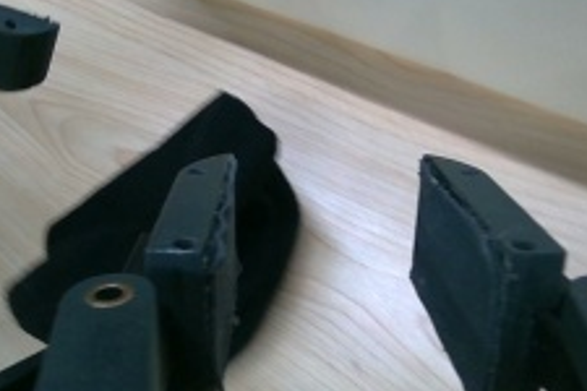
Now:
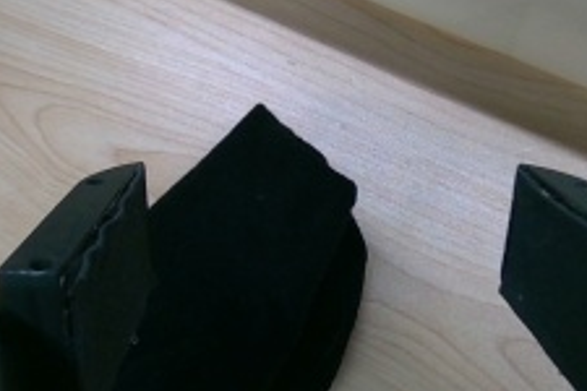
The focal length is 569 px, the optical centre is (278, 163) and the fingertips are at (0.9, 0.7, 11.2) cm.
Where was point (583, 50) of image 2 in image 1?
[491, 48]
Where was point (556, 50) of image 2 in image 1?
[475, 55]
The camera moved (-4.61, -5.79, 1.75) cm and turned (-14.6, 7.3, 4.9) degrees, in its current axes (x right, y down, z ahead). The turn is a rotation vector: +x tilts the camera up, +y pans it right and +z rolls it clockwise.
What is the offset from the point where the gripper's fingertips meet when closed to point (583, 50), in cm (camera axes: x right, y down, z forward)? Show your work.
Match in image 1: (491, 48)
Lens distortion: small
Without the rotation = (491, 48) rotated by (14.6, -7.3, -4.9) degrees = (410, -123)
Shift in x = 410 - 583 = -173 px
Pixels from centre = 410 - 278 = 132 px
Depth = (focal length * move right - pixels from centre * move ahead) / shift = (569 * (-4.61) - 132 * 1.75) / (-173) = (-2623.09 - 231) / (-173) = -2854.09 / (-173) = 16.5 cm
Right of the camera = (x - centre x) * depth / focal length = (583 - 278) * 16.5 / 569 = 8.8 cm
Down from the camera = (y - centre y) * depth / focal length = (50 - 163) * 16.5 / 569 = -3.3 cm
From the fingertips = (right, down, depth) - fingertips = (8.8, -3.3, 16.5) - (0.9, 0.7, 11.2) = (7.9, -4.0, 5.3) cm
Is that point where the fingertips would close? no
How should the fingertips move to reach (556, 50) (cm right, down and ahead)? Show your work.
Match in image 1: (475, 55)
Lens distortion: small
Without the rotation = (475, 55) rotated by (14.6, -7.3, -4.9) degrees = (393, -114)
Shift in y = -114 - 50 = -164 px
Pixels from centre = -114 - 163 = -277 px
Depth = (focal length * move down - pixels from centre * move ahead) / shift = (569 * (-5.79) - (-277) * 1.75) / (-164) = (-3294.51 - (-484.75)) / (-164) = -2809.76 / (-164) = 17.1 cm
Right of the camera = (x - centre x) * depth / focal length = (556 - 278) * 17.1 / 569 = 8.4 cm
Down from the camera = (y - centre y) * depth / focal length = (50 - 163) * 17.1 / 569 = -3.4 cm
From the fingertips = (right, down, depth) - fingertips = (8.4, -3.4, 17.1) - (0.9, 0.7, 11.2) = (7.5, -4.1, 5.9) cm
Is that point where the fingertips would close? no
